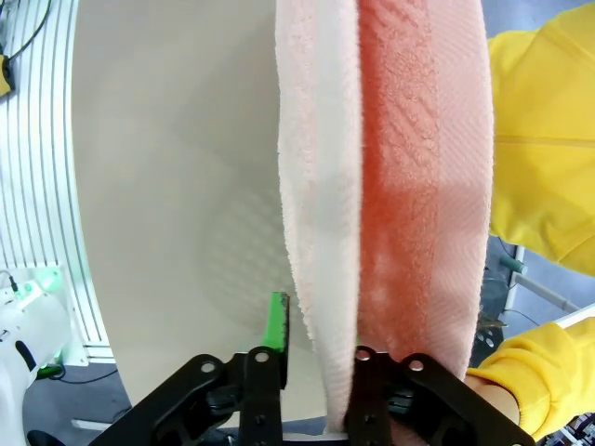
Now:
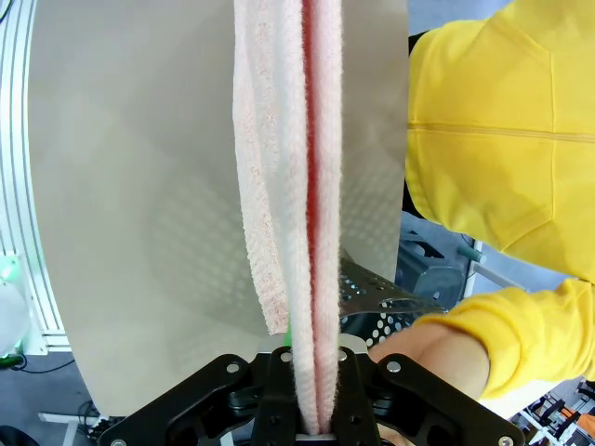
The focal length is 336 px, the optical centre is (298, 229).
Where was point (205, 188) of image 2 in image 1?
[261, 201]
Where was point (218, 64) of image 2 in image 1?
[271, 75]
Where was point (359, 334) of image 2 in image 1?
hidden
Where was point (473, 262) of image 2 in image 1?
[515, 273]
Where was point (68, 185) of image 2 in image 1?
[116, 197]
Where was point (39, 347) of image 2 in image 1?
[79, 358]
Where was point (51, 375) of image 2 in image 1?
[90, 386]
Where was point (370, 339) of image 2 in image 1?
hidden
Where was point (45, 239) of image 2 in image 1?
[91, 251]
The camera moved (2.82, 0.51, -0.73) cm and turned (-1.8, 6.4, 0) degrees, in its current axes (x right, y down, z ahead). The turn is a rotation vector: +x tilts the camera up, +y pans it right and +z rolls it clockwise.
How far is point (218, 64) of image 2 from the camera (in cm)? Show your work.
In image 1: (271, 75)
Lens distortion: too large to triangulate
Depth ≈ 42.0 cm
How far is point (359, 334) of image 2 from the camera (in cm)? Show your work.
In image 1: hidden, so can't triangulate
Depth ≈ 59.5 cm
